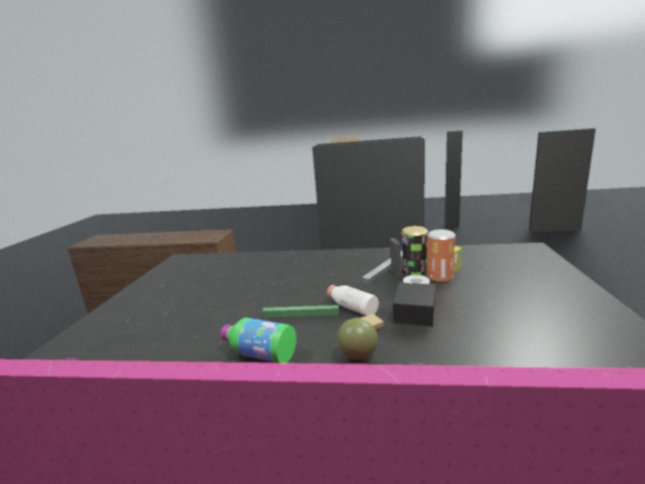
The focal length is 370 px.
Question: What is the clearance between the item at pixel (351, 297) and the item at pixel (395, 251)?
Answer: 18.0 cm

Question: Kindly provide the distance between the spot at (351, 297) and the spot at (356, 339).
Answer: 19.2 cm

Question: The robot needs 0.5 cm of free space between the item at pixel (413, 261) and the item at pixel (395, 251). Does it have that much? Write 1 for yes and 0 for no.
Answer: 1

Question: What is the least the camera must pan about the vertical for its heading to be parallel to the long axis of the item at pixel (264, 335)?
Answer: 65 deg

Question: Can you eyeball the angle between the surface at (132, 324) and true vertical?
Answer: 90 deg

